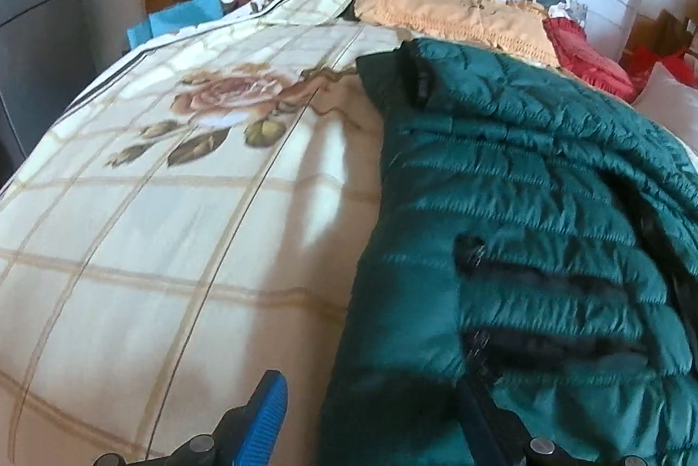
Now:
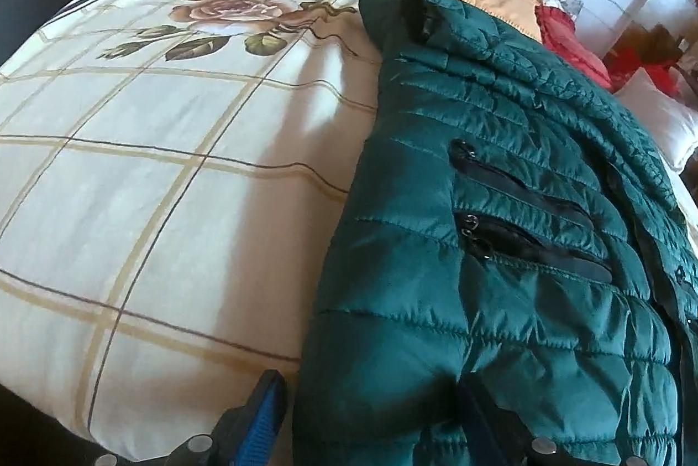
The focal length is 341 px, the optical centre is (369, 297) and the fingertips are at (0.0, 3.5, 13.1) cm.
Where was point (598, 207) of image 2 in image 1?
[631, 271]
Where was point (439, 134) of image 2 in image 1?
[442, 232]
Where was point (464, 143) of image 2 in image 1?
[471, 237]
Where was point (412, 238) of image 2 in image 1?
[409, 380]
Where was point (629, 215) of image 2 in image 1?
[666, 265]
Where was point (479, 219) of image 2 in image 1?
[490, 334]
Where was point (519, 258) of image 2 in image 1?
[535, 371]
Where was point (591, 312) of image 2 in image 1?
[615, 422]
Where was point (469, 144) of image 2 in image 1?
[478, 236]
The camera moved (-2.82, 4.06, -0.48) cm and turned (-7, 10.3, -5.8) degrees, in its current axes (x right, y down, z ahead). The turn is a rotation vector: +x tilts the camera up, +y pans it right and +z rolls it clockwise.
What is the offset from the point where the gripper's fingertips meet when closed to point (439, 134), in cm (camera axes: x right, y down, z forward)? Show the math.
In image 1: (442, 232)
Lens distortion: too large to triangulate
Depth: about 17.6 cm
Right of the camera: about 4.0 cm
Down from the camera: about -9.3 cm
From the fingertips = (right, down, depth) - fingertips = (4.0, -9.3, 17.6) - (0.0, 3.5, 13.1) = (4.0, -12.8, 4.5) cm
Between the fingers? no
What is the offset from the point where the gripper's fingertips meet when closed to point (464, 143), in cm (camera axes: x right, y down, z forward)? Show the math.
In image 1: (471, 237)
Lens distortion: too large to triangulate
Depth: about 18.1 cm
Right of the camera: about 5.6 cm
Down from the camera: about -9.1 cm
From the fingertips = (right, down, depth) - fingertips = (5.6, -9.1, 18.1) - (0.0, 3.5, 13.1) = (5.6, -12.6, 5.0) cm
Between the fingers? no
